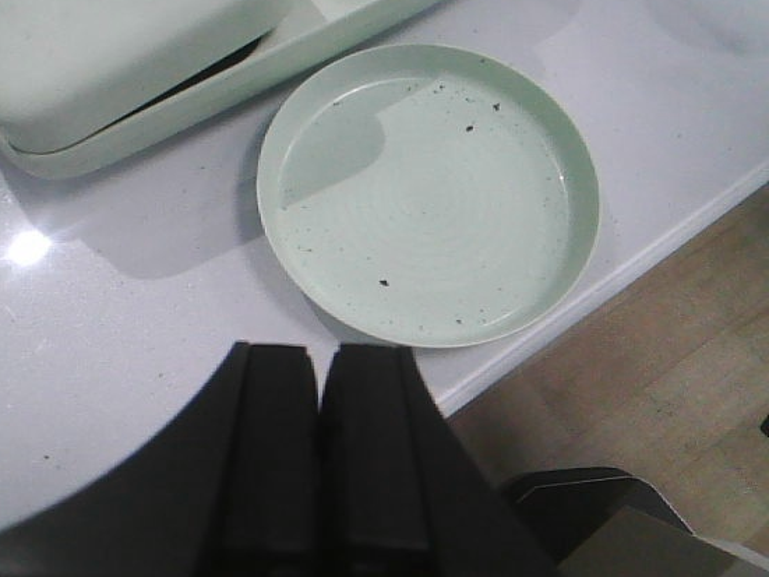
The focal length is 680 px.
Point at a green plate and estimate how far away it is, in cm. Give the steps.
Location: (429, 185)
Opposite edges: (258, 195), (598, 195)
Size in pixels = 598 - 258 = 340 px
Physical size ≈ 18.3 cm
Distance = focal length × physical size / size in pixels = 680 × 18.3 / 340 = 36.6 cm
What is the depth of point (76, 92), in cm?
30.0
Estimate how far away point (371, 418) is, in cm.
9.2
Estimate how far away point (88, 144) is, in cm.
32.8
